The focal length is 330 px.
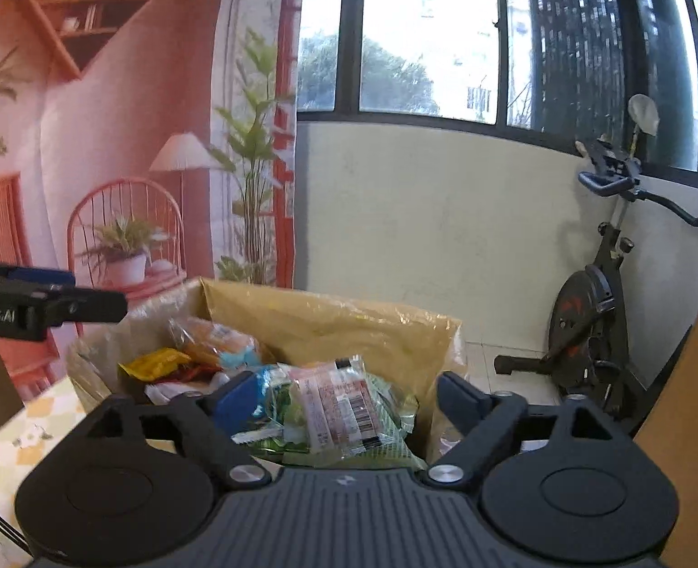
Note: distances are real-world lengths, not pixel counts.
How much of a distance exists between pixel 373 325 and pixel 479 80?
1501mm

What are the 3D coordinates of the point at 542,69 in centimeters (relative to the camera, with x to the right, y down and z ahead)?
(92.3, -102.8, 118.5)

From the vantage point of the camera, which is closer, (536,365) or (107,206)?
(107,206)

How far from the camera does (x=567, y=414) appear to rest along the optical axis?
0.233ft

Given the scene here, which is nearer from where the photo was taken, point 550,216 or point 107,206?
point 107,206

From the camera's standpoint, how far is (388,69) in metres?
1.37

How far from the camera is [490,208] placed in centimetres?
135.8

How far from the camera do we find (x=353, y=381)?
211 millimetres

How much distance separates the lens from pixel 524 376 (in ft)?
4.38

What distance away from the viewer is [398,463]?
0.554 ft

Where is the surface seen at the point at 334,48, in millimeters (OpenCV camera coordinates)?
(-69, -1165, 1385)

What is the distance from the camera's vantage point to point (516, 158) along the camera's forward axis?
125.4 cm

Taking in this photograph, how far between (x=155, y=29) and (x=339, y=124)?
0.90 metres

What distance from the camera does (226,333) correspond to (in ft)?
0.97

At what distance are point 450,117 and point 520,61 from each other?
1.590 feet

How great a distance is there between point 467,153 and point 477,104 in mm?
289

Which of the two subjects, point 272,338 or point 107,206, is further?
point 107,206
